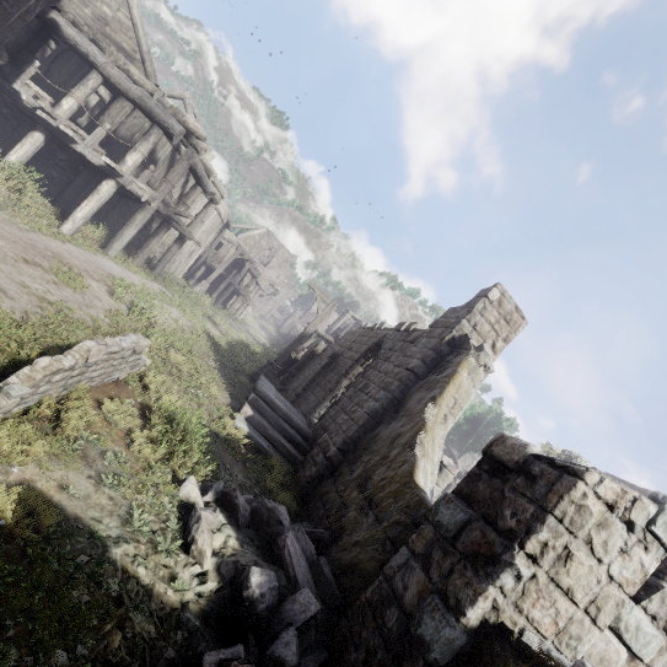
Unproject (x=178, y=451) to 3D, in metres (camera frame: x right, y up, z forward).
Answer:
(-2.38, -1.82, 5.97)

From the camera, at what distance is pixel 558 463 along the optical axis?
13.3 ft

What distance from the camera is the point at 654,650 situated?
4.36 meters

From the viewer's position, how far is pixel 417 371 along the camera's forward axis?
9.30 m

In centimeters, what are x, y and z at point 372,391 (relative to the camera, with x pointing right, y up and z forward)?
(103, -152, 1025)

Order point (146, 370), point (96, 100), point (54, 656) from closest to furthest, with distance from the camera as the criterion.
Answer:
point (54, 656) → point (146, 370) → point (96, 100)

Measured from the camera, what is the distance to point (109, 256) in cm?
1375

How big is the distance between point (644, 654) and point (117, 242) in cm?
1621

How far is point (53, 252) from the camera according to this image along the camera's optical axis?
9.01 m

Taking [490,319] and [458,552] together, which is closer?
[458,552]

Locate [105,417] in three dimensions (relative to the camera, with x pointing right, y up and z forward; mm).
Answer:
(-3384, -1245, 5745)

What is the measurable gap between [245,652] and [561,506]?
10.9 feet

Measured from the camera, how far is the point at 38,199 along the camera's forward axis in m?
12.6

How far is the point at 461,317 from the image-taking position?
961cm

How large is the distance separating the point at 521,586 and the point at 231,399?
30.0ft

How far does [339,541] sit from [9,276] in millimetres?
7093

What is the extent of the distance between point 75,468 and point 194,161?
13144 mm

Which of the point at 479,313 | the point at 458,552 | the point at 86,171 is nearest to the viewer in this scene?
the point at 458,552

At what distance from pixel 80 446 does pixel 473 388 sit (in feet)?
23.2

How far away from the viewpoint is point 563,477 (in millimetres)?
3879

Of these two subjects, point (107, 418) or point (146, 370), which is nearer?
point (107, 418)

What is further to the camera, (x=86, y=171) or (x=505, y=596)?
(x=86, y=171)

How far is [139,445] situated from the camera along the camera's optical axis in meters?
5.71
